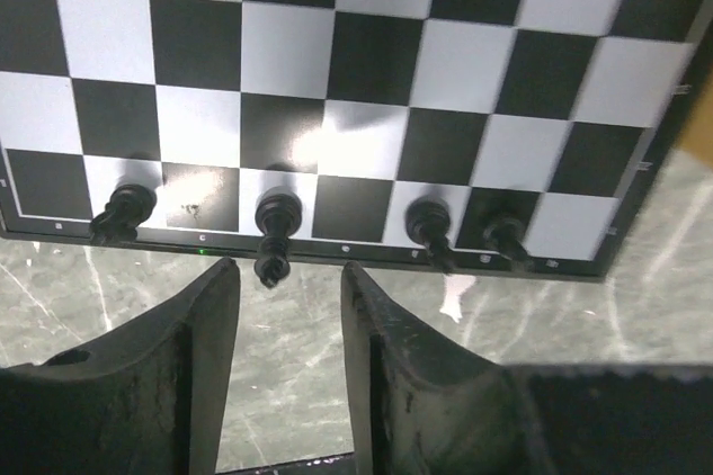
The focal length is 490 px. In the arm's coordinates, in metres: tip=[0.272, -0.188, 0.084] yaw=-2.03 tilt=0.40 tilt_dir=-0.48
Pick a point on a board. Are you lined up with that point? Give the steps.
Board: pixel (372, 70)
Where the gripper would land: (294, 184)
Offset right in the image: about 0.029 m
Offset up in the image: about 0.048 m
Image right, in the arm's axes = (cos(yaw), sin(yaw)) = (cos(-2.03), sin(-2.03)) = (-0.443, -0.896)
Image up, in the arm's axes = (-sin(yaw), cos(yaw)) = (0.896, -0.443)
Move = offset right * image right + offset up * image up = 0.029 * (-0.443, -0.896) + 0.048 * (0.896, -0.443) = (0.030, -0.047) m
New position = tip + move = (0.272, -0.188) + (0.030, -0.047) = (0.302, -0.235) m
Length of the move = sqrt(0.030^2 + (-0.047)^2) = 0.056 m
Lined up (within 0.02 m)? 0.056 >= 0.02, so no
